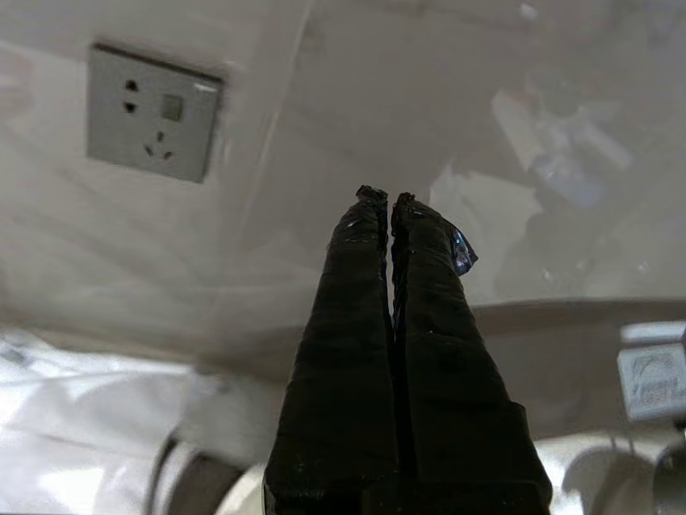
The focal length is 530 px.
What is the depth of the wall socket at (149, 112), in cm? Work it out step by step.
Real size ≈ 9.4 cm
Edge pixels: (86, 98), (215, 128)
Size in pixels = √((215 - 86)² + (128 - 98)²) = 132 px
Distance = focal length × real size / size in pixels = 530 × 9.4 / 132 = 37.7 cm
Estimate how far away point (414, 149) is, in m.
0.428
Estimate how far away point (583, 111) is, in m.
0.414
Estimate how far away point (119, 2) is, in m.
0.340
